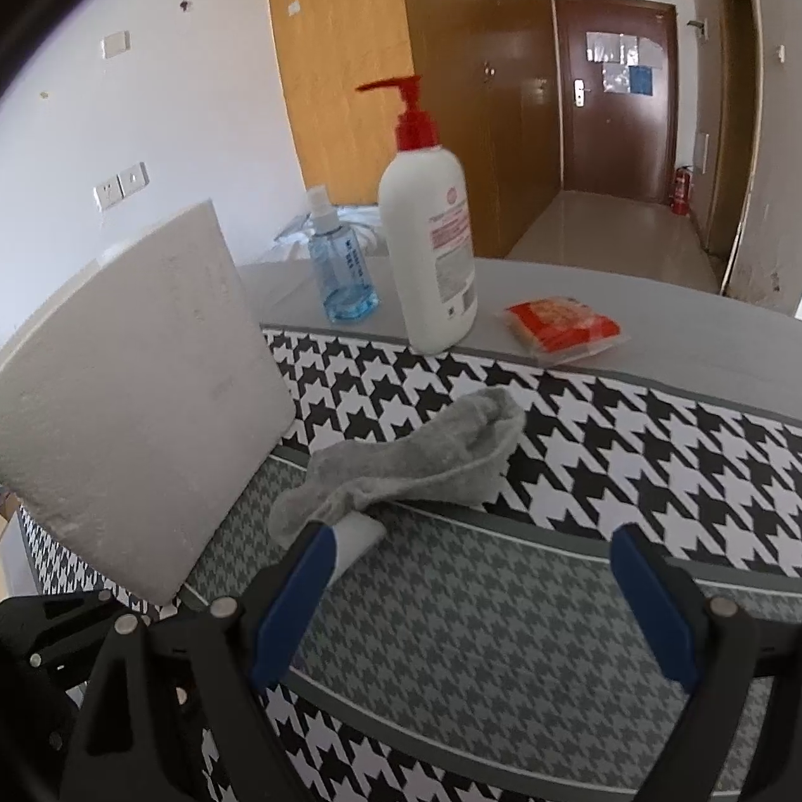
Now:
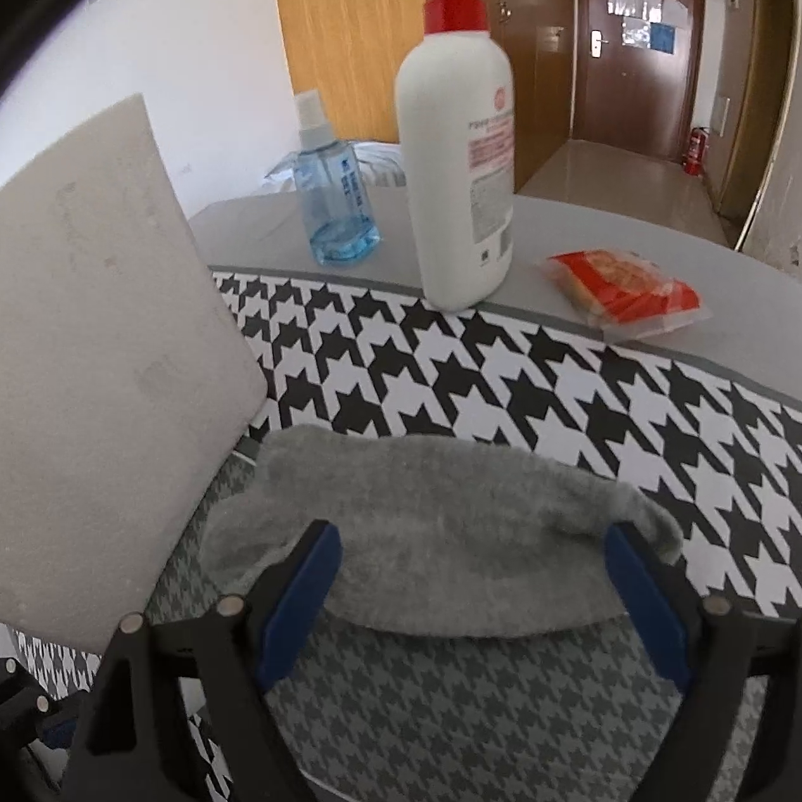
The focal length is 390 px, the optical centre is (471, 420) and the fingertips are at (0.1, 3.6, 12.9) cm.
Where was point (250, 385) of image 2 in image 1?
[283, 409]
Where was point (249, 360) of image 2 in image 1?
[284, 390]
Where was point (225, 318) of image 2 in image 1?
[269, 359]
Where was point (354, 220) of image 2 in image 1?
[357, 287]
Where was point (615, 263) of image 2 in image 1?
[552, 308]
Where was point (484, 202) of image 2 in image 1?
[447, 272]
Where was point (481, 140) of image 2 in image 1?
[440, 228]
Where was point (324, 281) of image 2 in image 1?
[336, 335]
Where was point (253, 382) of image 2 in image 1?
[286, 407]
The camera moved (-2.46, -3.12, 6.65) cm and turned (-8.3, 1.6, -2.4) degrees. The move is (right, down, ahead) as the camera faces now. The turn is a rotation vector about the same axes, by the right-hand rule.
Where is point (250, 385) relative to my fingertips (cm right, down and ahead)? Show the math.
In image 1: (283, 409)
Lens distortion: noticeable, but triangulation still works here
With the camera's turn undone = (283, 409) rotated by (8.3, -1.6, 2.4) degrees = (268, 343)
Disparity in y = 343 - 385 = -42 px
Pixels from centre = 343 - 420 = -77 px
Depth = (focal length * move down - pixels from centre * move ahead) / disparity = (390 * (-3.12) - (-77) * 6.65) / (-42) = (-1216.8 - (-512.05)) / (-42) = -704.75 / (-42) = 16.8 cm
Right of the camera ~ -10.8 cm
Down from the camera ~ -1.7 cm
Offset = (right, down, depth) - fingertips = (-10.8, -1.7, 16.8) - (0.1, 3.6, 12.9) = (-10.9, -5.3, 3.9) cm
Between the fingers? no
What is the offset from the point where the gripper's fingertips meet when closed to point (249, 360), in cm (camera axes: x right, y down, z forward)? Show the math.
In image 1: (284, 390)
Lens distortion: noticeable, but triangulation still works here
With the camera's turn undone = (284, 390) rotated by (8.3, -1.6, 2.4) degrees = (268, 323)
Disparity in y = 323 - 360 = -37 px
Pixels from centre = 323 - 420 = -97 px
Depth = (focal length * move down - pixels from centre * move ahead) / disparity = (390 * (-3.12) - (-97) * 6.65) / (-37) = (-1216.8 - (-645.05)) / (-37) = -571.75 / (-37) = 15.5 cm
Right of the camera ~ -10.1 cm
Down from the camera ~ -2.7 cm
Offset = (right, down, depth) - fingertips = (-10.1, -2.7, 15.5) - (0.1, 3.6, 12.9) = (-10.2, -6.3, 2.6) cm
Between the fingers? no
